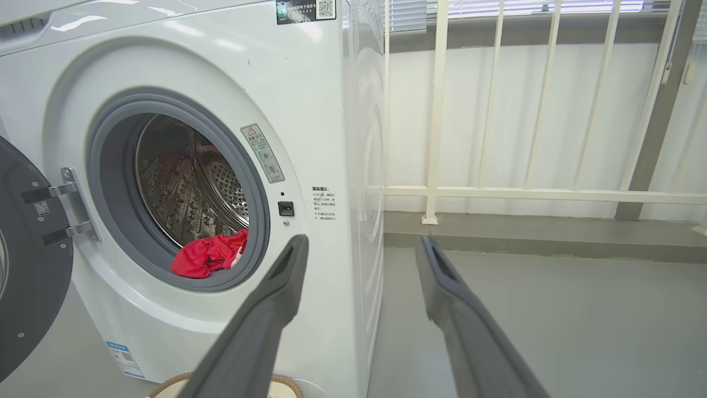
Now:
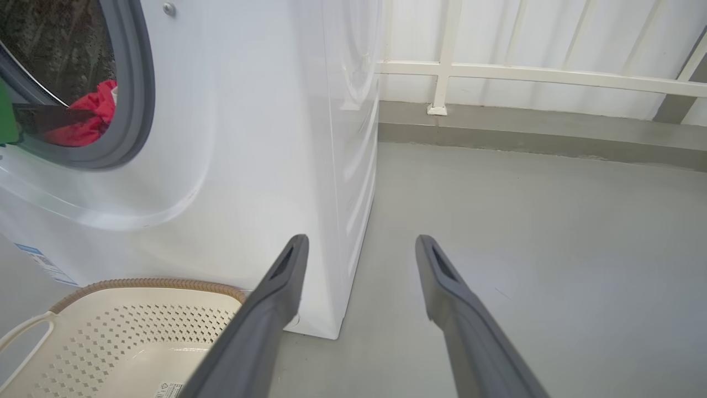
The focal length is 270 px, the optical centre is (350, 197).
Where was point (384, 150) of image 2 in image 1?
[389, 255]
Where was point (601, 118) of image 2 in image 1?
[568, 221]
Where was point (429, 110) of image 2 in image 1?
[423, 221]
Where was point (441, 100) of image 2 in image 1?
[432, 213]
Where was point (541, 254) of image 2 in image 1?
[524, 347]
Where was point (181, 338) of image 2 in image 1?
out of view
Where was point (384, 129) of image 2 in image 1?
[387, 237]
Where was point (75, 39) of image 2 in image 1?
[177, 192]
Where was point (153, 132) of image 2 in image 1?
[256, 272]
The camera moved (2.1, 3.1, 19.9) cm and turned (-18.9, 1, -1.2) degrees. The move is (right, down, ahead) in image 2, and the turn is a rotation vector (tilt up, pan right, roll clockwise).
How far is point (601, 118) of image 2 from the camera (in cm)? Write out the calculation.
In image 1: (568, 221)
Lens distortion: too large to triangulate
Estimated depth ≈ 90.7 cm
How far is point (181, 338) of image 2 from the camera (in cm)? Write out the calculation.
In image 1: out of view, so can't triangulate
Estimated depth ≈ 39.8 cm
